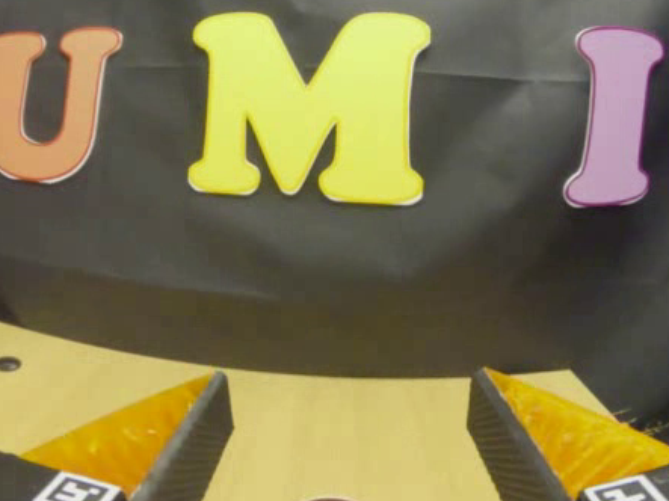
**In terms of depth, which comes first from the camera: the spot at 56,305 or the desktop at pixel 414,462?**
the desktop at pixel 414,462

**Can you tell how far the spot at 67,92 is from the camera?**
74.6 cm

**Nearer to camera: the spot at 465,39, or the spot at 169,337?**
the spot at 465,39

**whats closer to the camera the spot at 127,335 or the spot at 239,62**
the spot at 239,62

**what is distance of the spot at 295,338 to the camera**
84.8 cm

